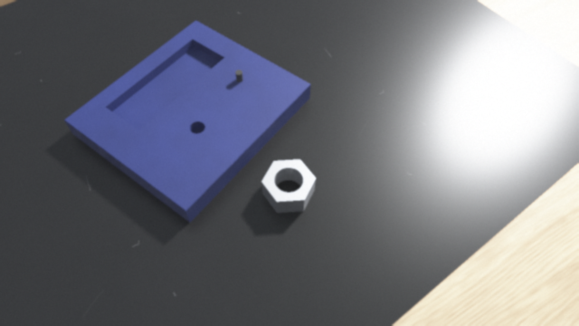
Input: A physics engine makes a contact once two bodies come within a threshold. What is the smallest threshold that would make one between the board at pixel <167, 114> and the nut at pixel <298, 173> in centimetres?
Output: 2.2 cm
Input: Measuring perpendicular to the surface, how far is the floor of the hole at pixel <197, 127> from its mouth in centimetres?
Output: 0.7 cm
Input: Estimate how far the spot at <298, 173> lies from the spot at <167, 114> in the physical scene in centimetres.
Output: 10.9 cm
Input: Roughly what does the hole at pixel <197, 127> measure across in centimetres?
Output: 1.2 cm
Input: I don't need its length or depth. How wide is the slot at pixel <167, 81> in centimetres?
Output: 3.6 cm
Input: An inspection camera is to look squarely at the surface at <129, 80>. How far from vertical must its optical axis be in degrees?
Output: 1 deg
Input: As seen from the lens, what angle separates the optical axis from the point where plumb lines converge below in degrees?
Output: 33 deg
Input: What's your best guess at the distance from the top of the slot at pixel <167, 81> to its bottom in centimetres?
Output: 0.9 cm
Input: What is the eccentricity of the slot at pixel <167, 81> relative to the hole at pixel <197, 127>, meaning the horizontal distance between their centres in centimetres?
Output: 5.4 cm
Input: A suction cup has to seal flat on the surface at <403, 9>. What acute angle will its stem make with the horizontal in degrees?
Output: 90 deg
